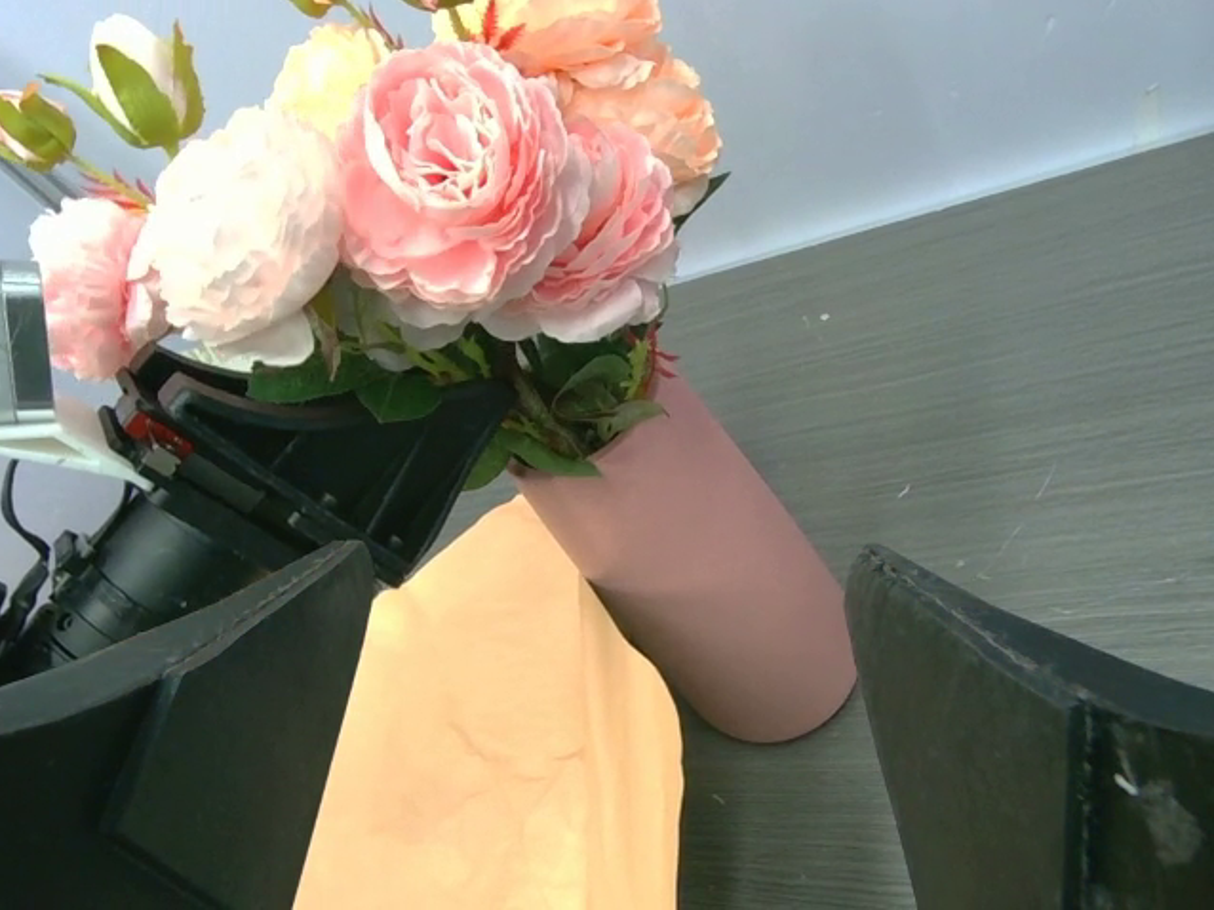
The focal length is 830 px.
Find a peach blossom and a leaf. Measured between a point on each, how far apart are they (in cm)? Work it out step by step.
Peach blossom: at (596, 292), depth ≈ 24.9 cm
Leaf: at (400, 396), depth ≈ 27.3 cm
Difference across the image ≈ 7.2 cm
Depth difference = 27.3 − 24.9 = 2.4 cm
Straight-line distance = √(difference across the image² + depth difference²) = √(7.2² + 2.4²) = 7.6 cm
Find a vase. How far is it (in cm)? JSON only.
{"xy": [676, 530], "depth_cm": 37.3}
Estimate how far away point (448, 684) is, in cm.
67.6
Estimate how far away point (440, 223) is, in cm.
21.1
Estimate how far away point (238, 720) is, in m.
0.100
